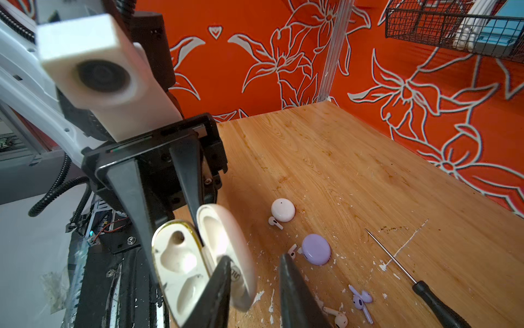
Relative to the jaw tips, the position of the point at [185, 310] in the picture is lower.
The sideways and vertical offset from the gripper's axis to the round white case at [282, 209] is 5.9 centimetres right and 17.0 centimetres down.
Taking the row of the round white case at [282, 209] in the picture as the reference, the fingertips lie below it.
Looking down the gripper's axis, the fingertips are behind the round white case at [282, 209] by 23.0 centimetres.
